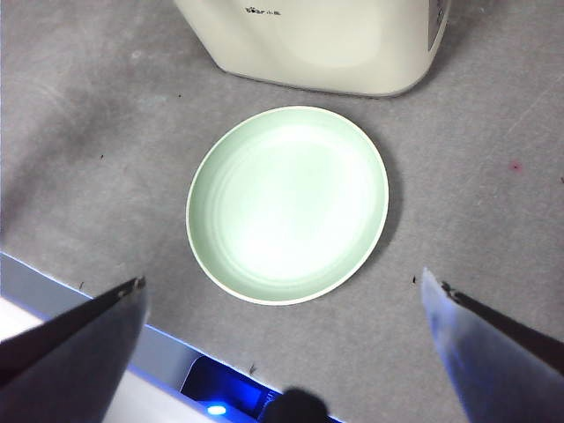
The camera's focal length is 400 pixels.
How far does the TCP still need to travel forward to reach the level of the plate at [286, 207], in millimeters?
About 253 millimeters

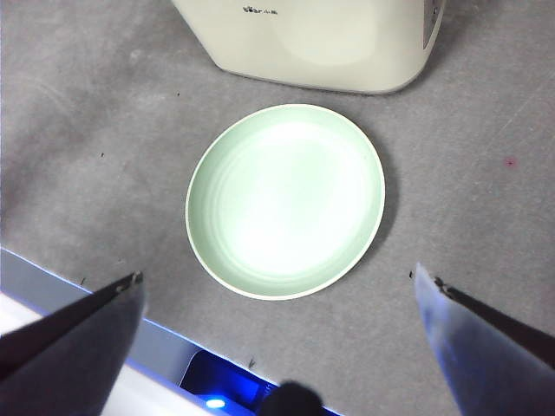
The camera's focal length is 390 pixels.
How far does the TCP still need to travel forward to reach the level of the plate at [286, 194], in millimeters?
About 258 millimeters

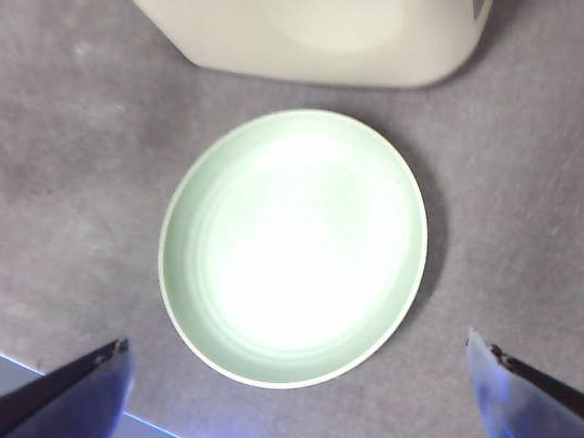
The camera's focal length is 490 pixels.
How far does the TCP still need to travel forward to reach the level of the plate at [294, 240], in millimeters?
About 224 millimeters

